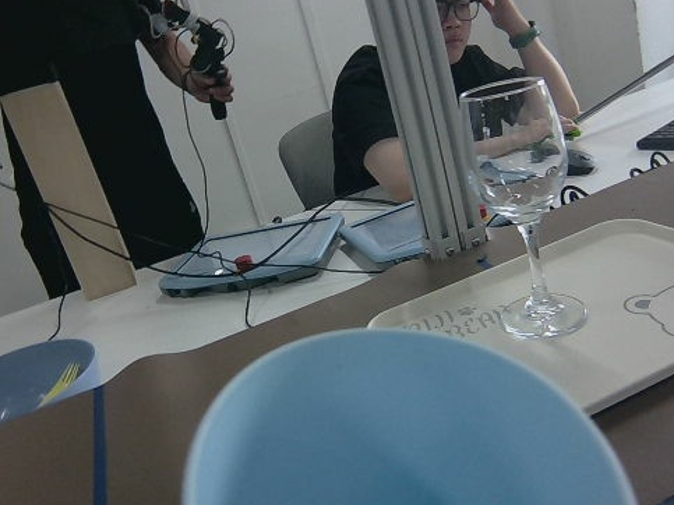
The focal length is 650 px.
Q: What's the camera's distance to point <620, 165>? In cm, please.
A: ~116.2 cm
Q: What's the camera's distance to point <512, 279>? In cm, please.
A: ~61.6 cm
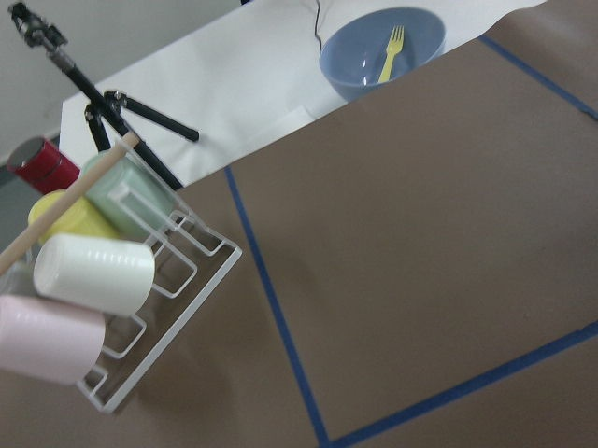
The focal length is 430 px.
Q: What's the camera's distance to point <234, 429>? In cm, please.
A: ~40.3 cm
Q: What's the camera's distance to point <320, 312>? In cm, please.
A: ~43.9 cm
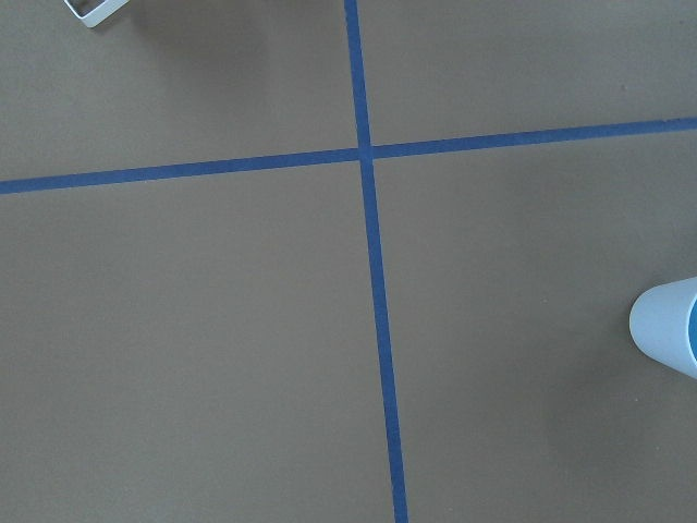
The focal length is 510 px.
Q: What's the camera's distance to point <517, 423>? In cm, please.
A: ~38.5 cm
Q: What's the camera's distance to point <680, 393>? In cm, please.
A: ~38.6 cm
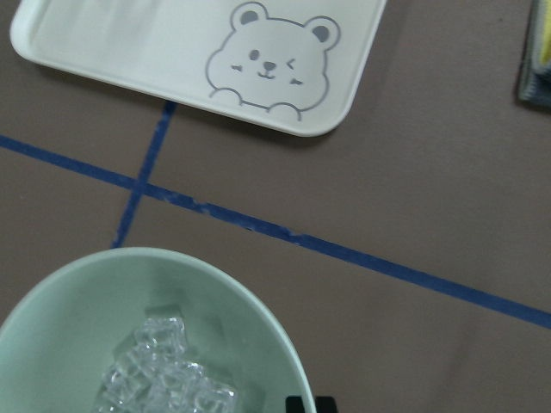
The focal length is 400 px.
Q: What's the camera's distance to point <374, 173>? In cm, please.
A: ~29.7 cm
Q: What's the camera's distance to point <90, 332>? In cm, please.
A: ~19.1 cm
